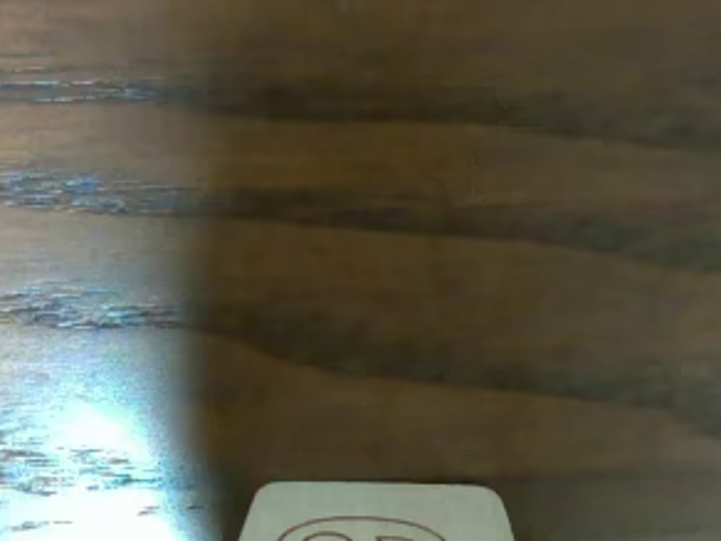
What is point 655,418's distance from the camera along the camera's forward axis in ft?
0.314

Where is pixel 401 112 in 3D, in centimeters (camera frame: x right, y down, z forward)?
(0.4, -1.7, 8.8)

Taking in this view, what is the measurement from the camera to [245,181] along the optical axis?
90 millimetres

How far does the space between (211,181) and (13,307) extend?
0.028 meters

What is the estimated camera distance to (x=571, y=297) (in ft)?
0.304

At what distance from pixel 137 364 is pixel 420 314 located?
0.034 m

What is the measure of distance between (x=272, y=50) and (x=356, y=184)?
0.017 meters

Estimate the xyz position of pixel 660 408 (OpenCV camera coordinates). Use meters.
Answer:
(0.036, 0.017, 0.095)

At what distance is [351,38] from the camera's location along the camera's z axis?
87mm

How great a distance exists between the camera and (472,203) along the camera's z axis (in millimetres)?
90

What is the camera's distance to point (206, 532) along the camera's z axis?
9.8 cm

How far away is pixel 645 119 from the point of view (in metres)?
0.089

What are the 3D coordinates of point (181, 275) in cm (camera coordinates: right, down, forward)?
(-2.0, 0.1, 9.2)

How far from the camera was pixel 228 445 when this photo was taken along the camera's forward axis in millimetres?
96

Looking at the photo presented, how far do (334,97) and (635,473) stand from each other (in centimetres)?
5.8

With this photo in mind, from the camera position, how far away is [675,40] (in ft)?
0.286

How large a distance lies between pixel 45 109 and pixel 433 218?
4.4 centimetres
